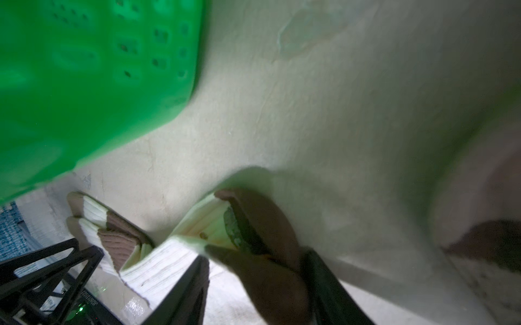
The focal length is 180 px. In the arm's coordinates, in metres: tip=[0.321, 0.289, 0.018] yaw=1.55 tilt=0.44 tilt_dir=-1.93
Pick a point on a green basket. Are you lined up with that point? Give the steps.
Green basket: pixel (98, 60)
Spot straight below the gripper: (263, 256)
Error right in the image ~ -0.034 m
Error up in the image ~ 0.086 m
Image right, in the arm's axes = (cos(yaw), sin(yaw)) = (cos(1.55), sin(1.55)) = (0.021, 1.000)
Image up, in the arm's axes = (-sin(yaw), cos(yaw)) = (-1.000, 0.021)
Move = error right * image right + error up * image up = -0.034 * (0.021, 1.000) + 0.086 * (-1.000, 0.021) = (-0.087, -0.032) m
New position = tip + move = (0.321, 0.289) + (-0.087, -0.032) = (0.234, 0.257) m
Distance to move = sqrt((-0.087)**2 + (-0.032)**2) = 0.093 m
Lined up (within 0.02 m)? 0.093 >= 0.02, so no
